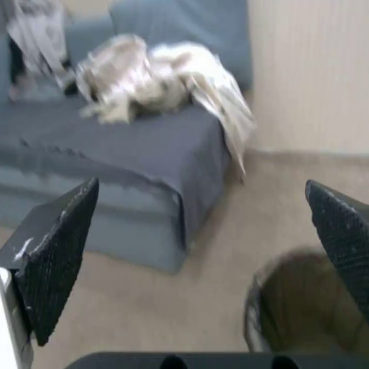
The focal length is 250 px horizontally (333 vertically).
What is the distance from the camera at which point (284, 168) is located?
1145 mm

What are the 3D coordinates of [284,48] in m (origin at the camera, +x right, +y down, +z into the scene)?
(0.433, -0.439, 1.105)

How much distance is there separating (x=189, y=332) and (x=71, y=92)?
1.139m

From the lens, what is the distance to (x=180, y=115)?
2.889 ft

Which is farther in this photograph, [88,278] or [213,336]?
[88,278]

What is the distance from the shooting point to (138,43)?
40.27 inches

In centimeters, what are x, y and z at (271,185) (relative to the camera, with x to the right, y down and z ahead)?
(35.8, 0.3, 105.7)

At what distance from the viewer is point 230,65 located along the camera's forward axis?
1.060 metres

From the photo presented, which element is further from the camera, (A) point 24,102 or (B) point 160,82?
(A) point 24,102

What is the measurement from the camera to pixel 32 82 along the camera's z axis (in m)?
1.358

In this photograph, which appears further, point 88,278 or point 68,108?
point 68,108

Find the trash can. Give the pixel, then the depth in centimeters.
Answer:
(296, 302), 42.6 centimeters

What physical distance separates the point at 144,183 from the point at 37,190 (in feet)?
1.403

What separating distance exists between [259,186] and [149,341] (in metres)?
0.658

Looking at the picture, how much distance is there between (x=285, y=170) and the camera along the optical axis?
1.121m

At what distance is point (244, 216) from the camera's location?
3.021ft

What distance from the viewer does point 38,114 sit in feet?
3.547

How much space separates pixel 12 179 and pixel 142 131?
0.478 m
